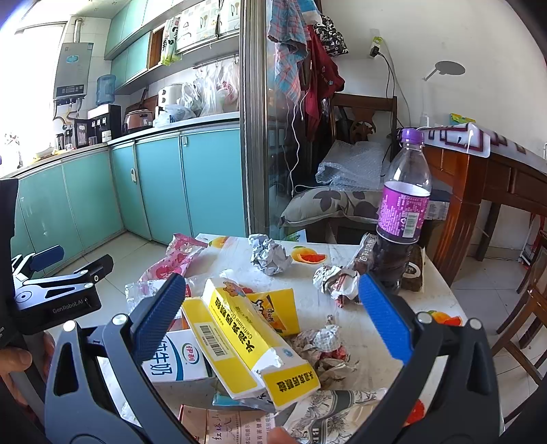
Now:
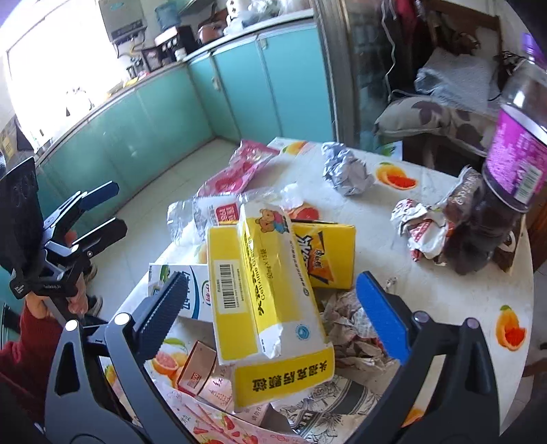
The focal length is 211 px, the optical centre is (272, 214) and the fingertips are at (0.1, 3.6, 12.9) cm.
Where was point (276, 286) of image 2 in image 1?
[257, 327]
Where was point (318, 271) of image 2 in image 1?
[272, 325]
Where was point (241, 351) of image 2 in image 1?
[243, 386]
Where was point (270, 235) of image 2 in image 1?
[237, 298]
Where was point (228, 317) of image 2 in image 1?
[222, 362]
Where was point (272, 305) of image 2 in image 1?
[260, 338]
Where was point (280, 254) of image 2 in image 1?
[249, 309]
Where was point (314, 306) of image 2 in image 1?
[284, 340]
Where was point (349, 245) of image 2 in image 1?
[291, 301]
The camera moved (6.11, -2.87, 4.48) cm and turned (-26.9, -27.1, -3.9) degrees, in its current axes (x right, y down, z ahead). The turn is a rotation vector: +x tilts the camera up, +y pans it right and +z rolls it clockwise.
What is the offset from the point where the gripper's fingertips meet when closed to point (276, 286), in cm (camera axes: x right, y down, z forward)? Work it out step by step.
Same point in image 1: (257, 327)
Lens distortion: significant, but it mostly cancels in the depth
Without the rotation = (257, 327) rotated by (26.9, 27.1, 3.9) degrees = (355, 223)
Shift in x = 355 − 276 = 79 px
Pixels from centre = 355 − 272 = 83 px
Depth = (focal length × move right − pixels from centre × move ahead) ÷ shift = (211 × 6.11 − 83 × 4.48) ÷ 79 = (1289.21 − 371.84) ÷ 79 = 917.37 ÷ 79 = 11.6 cm
Right of the camera ≈ 0.2 cm
Down from the camera ≈ 4.2 cm
Offset = (right, down, depth) − fingertips = (0.2, 4.2, 11.6) − (0.1, 3.6, 12.9) = (0.1, 0.6, -1.3) cm
Between the fingers? yes
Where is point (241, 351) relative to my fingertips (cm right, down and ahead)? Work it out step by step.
Same point in image 1: (243, 386)
Lens distortion: too large to triangulate
Depth ≈ 11.5 cm
Right of the camera ≈ -2.0 cm
Down from the camera ≈ 9.0 cm
Offset = (right, down, depth) − fingertips = (-2.0, 9.0, 11.5) − (0.1, 3.6, 12.9) = (-2.1, 5.4, -1.4) cm
Between the fingers? no
